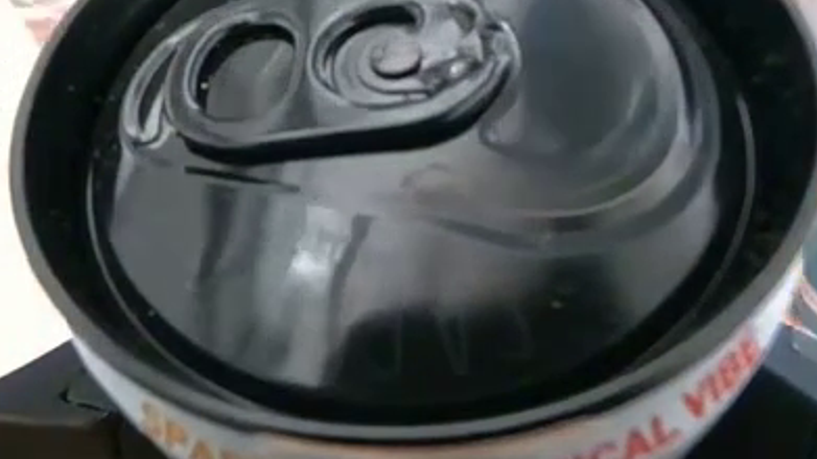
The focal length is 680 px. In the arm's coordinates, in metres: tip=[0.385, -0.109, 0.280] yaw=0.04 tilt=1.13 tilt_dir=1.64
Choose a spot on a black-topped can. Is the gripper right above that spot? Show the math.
Black-topped can: at (421, 119)
Going straight down, the gripper lands at: (427, 268)
Gap right in the image ≈ -0.001 m
Gap up in the image ≈ -0.012 m, after correcting for the viewing angle (in raw pixels, the point is above the landing spot)
Image right, in the arm's axes = (cos(yaw), sin(yaw)) = (cos(0.04), sin(0.04)) = (0.999, 0.040)
Image up, in the arm's axes = (-sin(yaw), cos(yaw)) = (-0.040, 0.999)
Move = gap right × image right + gap up × image up = -0.001 × (0.999, 0.040) + (-0.012) × (-0.040, 0.999) = (-0.001, -0.012) m
Target = tip + move = (0.385, -0.109) + (-0.001, -0.012) = (0.384, -0.121) m
Distance to move = √((-0.001)² + (-0.012)²) = 0.012 m
Lined up (within 0.02 m)? 0.012 < 0.02, so yes
